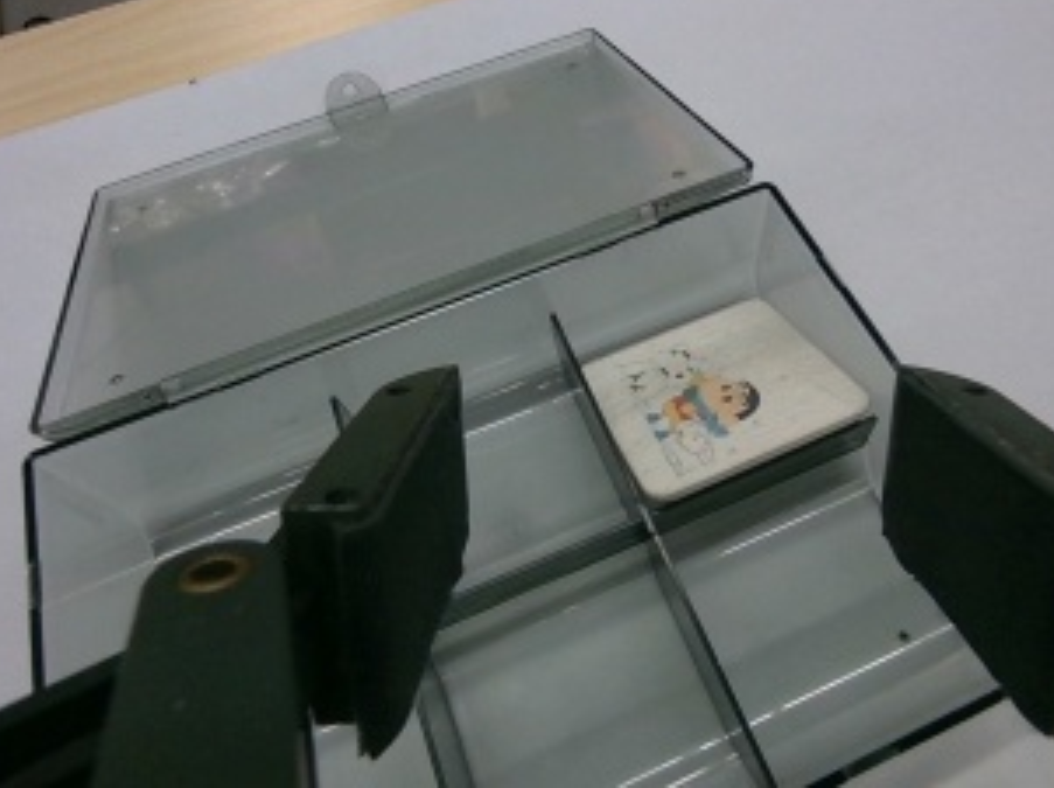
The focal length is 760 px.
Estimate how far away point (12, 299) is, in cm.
24.0
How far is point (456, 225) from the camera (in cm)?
23.0
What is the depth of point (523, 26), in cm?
29.4
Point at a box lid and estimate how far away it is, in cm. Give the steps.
Location: (278, 243)
Endpoints: (64, 311), (662, 90)
Apparent size = √((662 − 64)² + (311 − 90)²) = 638 px
Physical size ≈ 18.3 cm
Depth = focal length × physical size / apparent size = 760 × 18.3 / 638 = 21.8 cm
